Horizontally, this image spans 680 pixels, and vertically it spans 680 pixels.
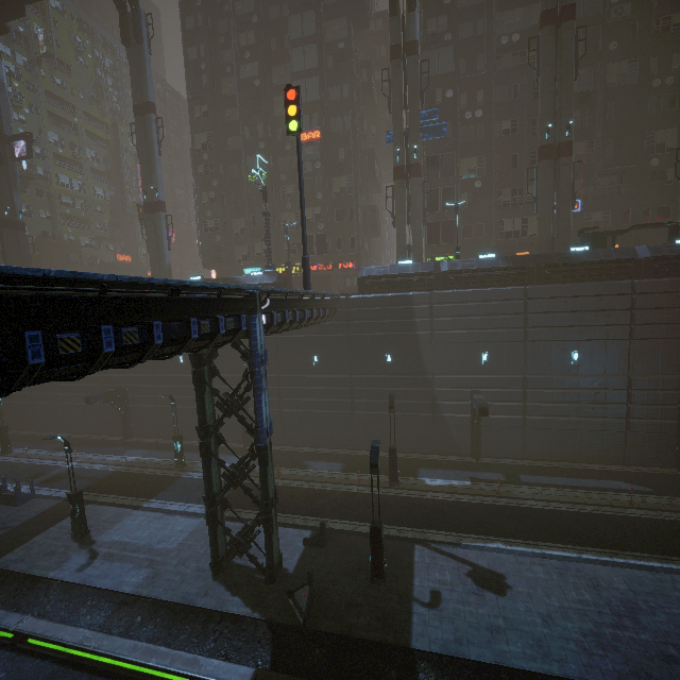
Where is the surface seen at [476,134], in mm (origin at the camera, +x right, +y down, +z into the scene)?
(12819, -19303, 31922)

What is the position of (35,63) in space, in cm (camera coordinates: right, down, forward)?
(-4429, -4027, 4947)

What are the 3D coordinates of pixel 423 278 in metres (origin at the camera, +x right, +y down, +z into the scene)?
(6.03, -4.41, 24.56)

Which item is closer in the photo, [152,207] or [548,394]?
[548,394]

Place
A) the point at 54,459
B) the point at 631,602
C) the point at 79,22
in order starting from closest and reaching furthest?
the point at 631,602
the point at 54,459
the point at 79,22

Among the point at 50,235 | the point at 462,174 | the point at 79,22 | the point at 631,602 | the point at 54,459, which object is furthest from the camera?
the point at 79,22

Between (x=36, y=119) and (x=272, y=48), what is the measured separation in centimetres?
3994

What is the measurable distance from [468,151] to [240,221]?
24.8 m

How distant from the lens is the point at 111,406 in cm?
3173

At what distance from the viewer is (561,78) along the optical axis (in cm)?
2422

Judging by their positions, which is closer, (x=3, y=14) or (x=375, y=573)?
(x=375, y=573)

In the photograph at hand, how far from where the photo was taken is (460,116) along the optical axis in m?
32.1

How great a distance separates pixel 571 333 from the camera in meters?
22.0

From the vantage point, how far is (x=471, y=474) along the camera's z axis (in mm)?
22047

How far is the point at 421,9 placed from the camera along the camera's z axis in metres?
30.2

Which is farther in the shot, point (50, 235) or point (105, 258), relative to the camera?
point (105, 258)

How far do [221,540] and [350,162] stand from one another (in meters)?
34.4

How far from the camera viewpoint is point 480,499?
1922 cm

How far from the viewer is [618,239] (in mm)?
29938

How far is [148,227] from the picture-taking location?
33.6 meters

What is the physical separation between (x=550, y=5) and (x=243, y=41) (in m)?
27.9

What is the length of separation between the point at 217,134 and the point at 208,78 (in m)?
5.53

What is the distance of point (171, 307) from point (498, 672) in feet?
47.6
